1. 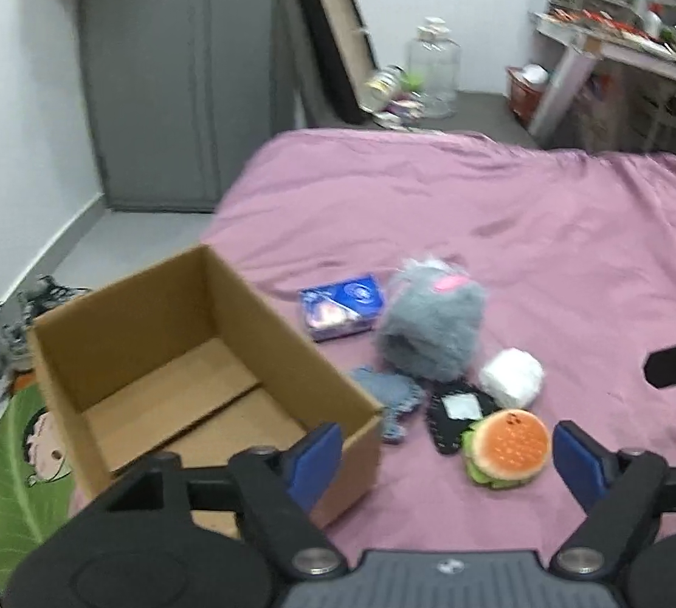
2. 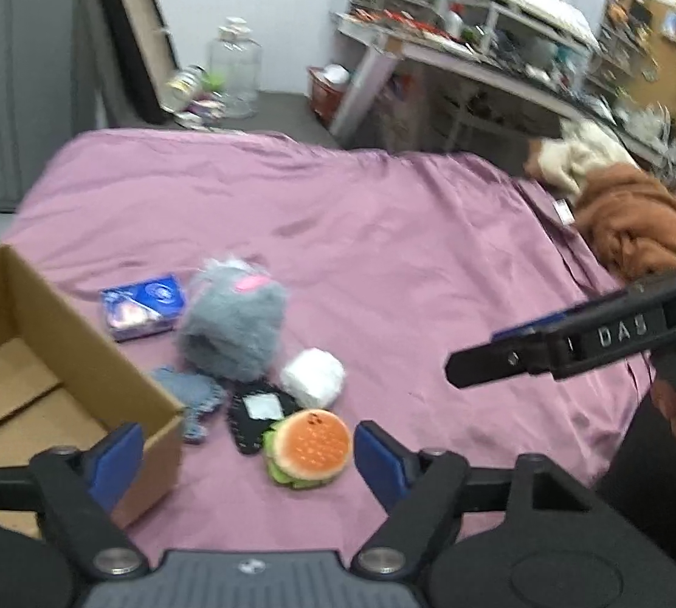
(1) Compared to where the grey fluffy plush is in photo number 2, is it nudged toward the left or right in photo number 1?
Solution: right
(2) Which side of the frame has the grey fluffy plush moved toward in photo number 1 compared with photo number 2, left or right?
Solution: right
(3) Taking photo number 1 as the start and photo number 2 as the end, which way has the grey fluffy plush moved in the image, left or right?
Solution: left
